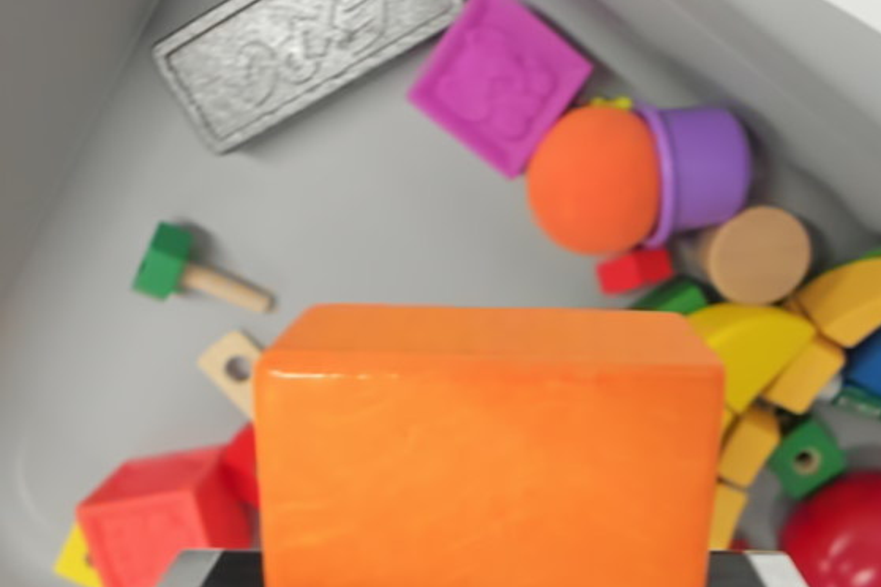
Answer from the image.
<question>Tap the red ball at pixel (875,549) on its side farthest from the purple cup. Does it scoot left or right as the camera sees it?</question>
<answer>left</answer>
<question>In a selfie-style mirrored version of this photo, is the red ball on the left side?</question>
<answer>yes</answer>
<question>Suppose the image is mirrored so that its left and right trade places. Is the purple cup then on the right or left side?</question>
<answer>left</answer>
<question>If the robot finishes with the green cube at pixel (809,459) and moves on to the orange block at pixel (490,478), is its sideways motion in the image to the left or right?</question>
<answer>left</answer>
<question>In OpenGL-style texture coordinates with v = 0 at the bottom of the image, which has the smaller v, the magenta tile at pixel (499,78) or the red ball?</question>
<answer>the red ball</answer>
